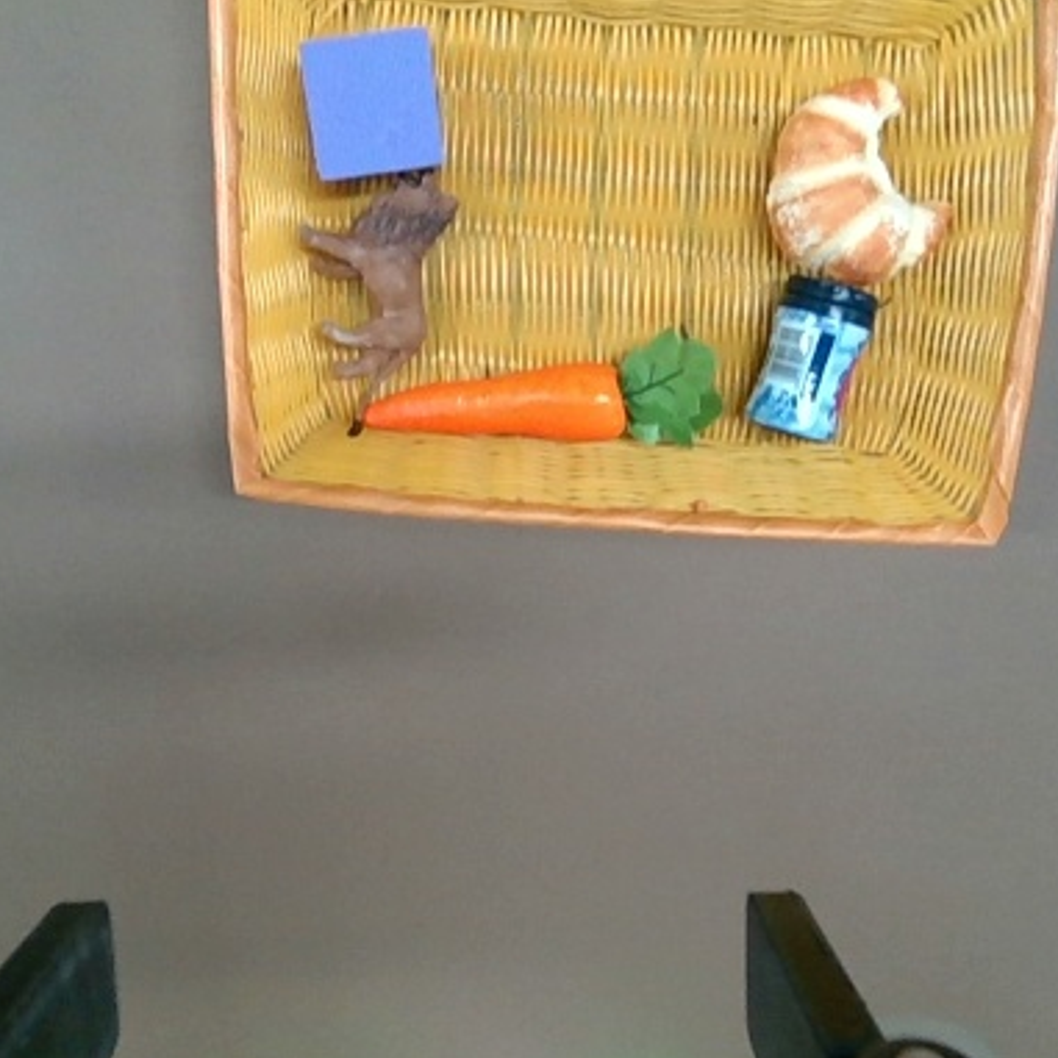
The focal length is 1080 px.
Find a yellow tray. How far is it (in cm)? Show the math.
Location: (626, 45)
Edge pixels: (218, 192), (1047, 237)
Apparent size = sqrt((1047 - 218)^2 + (237 - 192)^2) = 830 px
Physical size: about 39.4 cm
Depth = focal length * physical size / apparent size = 1080 * 39.4 / 830 = 51.3 cm
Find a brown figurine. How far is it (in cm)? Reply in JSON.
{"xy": [384, 251], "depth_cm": 54.3}
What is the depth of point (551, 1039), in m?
0.669
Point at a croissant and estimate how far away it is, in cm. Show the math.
Location: (842, 223)
Edge pixels: (808, 102), (888, 276)
Apparent size = sqrt((888 - 808)^2 + (276 - 102)^2) = 192 px
Physical size: about 9.4 cm
Depth = focal length * physical size / apparent size = 1080 * 9.4 / 192 = 52.9 cm
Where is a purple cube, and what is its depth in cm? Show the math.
Location: (367, 84)
Edge pixels: (364, 35), (381, 172)
Apparent size = sqrt((381 - 364)^2 + (172 - 35)^2) = 138 px
Physical size: about 6.1 cm
Depth = focal length * physical size / apparent size = 1080 * 6.1 / 138 = 47.7 cm
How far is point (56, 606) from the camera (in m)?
0.615
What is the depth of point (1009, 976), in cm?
65.8
